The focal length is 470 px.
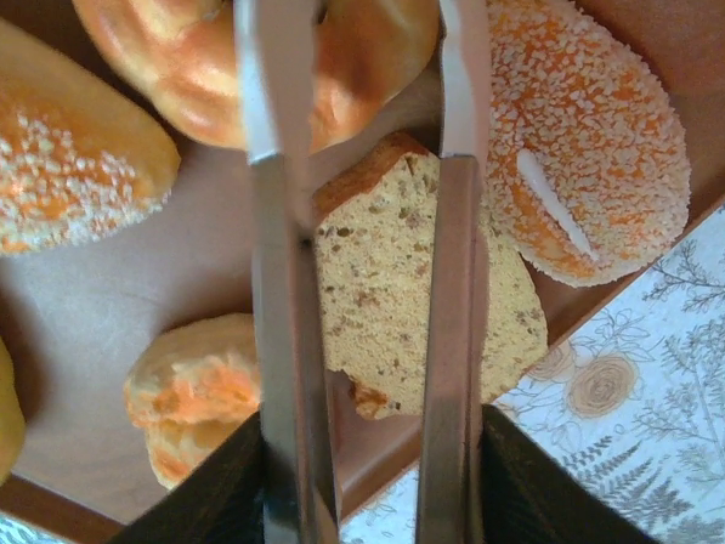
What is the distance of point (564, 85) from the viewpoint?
128 millimetres

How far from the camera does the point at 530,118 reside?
0.437ft

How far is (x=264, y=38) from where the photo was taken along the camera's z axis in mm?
102

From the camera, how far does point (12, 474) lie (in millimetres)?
199

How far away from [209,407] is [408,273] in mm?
80

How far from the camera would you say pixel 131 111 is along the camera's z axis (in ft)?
0.428

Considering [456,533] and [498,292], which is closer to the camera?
[456,533]

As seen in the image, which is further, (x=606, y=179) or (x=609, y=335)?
(x=609, y=335)

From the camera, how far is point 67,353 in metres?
0.181

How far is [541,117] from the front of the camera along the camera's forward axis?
0.132 m

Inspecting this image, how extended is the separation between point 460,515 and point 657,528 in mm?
311

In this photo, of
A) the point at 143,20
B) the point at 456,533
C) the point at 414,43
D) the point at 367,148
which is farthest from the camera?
the point at 367,148

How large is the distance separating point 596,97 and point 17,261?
193mm

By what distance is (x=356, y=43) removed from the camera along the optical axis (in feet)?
0.448

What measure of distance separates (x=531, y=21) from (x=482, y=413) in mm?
110

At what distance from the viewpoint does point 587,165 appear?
0.134 m

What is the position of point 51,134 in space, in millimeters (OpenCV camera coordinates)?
(-74, -33, 112)

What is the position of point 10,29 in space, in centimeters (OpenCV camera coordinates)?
(-8.7, -6.0, 11.6)

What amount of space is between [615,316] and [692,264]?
0.143 ft

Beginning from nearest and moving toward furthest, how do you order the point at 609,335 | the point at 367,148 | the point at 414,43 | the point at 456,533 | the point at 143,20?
the point at 456,533
the point at 143,20
the point at 414,43
the point at 367,148
the point at 609,335

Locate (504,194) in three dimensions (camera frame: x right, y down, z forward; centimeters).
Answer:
(4.4, -2.4, 14.5)

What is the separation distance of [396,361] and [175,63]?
0.404 feet

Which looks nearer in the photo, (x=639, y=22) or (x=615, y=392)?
(x=639, y=22)
